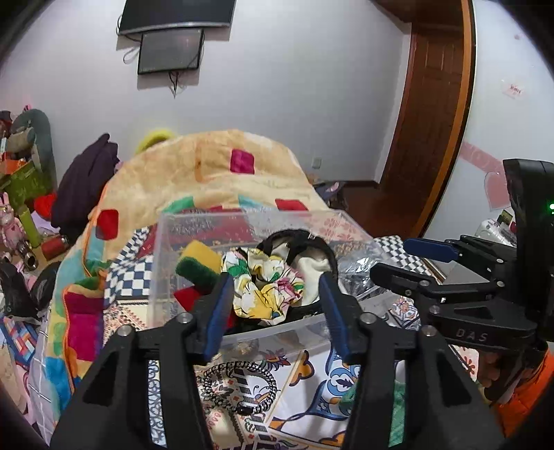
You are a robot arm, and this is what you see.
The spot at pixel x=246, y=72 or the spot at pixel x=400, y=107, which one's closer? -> the spot at pixel x=246, y=72
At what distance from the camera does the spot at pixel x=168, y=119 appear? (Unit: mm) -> 1167 mm
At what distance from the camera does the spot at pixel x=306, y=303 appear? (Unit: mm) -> 189 mm
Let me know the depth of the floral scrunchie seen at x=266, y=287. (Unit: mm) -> 175 mm
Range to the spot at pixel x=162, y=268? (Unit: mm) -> 177 mm
